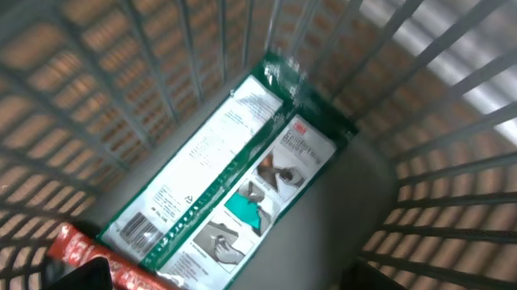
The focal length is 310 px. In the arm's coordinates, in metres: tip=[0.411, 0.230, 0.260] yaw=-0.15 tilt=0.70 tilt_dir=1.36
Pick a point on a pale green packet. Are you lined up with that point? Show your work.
Pale green packet: at (190, 227)
Where the gripper would land if lowered vertically: (210, 251)
Gap right in the image ≈ -0.020 m
Gap up in the image ≈ 0.024 m
Image right, in the arm's axes = (cos(yaw), sin(yaw)) = (cos(-0.15), sin(-0.15)) = (0.989, -0.149)
Image up, in the arm's axes = (-sin(yaw), cos(yaw)) = (0.149, 0.989)
Move = gap right × image right + gap up × image up = -0.020 × (0.989, -0.149) + 0.024 × (0.149, 0.989) = (-0.016, 0.027) m
New position = tip + move = (0.411, 0.230) + (-0.016, 0.027) = (0.395, 0.257) m
Length of the move = √((-0.016)² + 0.027²) = 0.031 m
Lined up (within 0.02 m)? 0.031 ≥ 0.02, so no
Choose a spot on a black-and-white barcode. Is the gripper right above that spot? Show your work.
Black-and-white barcode: at (140, 233)
Where the gripper would land if lowered vertically: (210, 251)
Gap right in the image ≈ -0.072 m
Gap up in the image ≈ 0.017 m
Image right, in the arm's axes = (cos(yaw), sin(yaw)) = (cos(-0.15), sin(-0.15)) = (0.989, -0.149)
Image up, in the arm's axes = (-sin(yaw), cos(yaw)) = (0.149, 0.989)
Move = gap right × image right + gap up × image up = -0.072 × (0.989, -0.149) + 0.017 × (0.149, 0.989) = (-0.069, 0.028) m
New position = tip + move = (0.411, 0.230) + (-0.069, 0.028) = (0.342, 0.258) m
Length of the move = √((-0.069)² + 0.028²) = 0.074 m
Lined up (within 0.02 m)? 0.074 ≥ 0.02, so no
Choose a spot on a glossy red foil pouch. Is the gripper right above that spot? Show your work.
Glossy red foil pouch: at (74, 249)
Where the gripper would land if lowered vertically: (210, 251)
Gap right in the image ≈ -0.133 m
Gap up in the image ≈ 0.001 m
Image right, in the arm's axes = (cos(yaw), sin(yaw)) = (cos(-0.15), sin(-0.15)) = (0.989, -0.149)
Image up, in the arm's axes = (-sin(yaw), cos(yaw)) = (0.149, 0.989)
Move = gap right × image right + gap up × image up = -0.133 × (0.989, -0.149) + 0.001 × (0.149, 0.989) = (-0.131, 0.021) m
New position = tip + move = (0.411, 0.230) + (-0.131, 0.021) = (0.280, 0.251) m
Length of the move = √((-0.131)² + 0.021²) = 0.133 m
Lined up (within 0.02 m)? 0.133 ≥ 0.02, so no
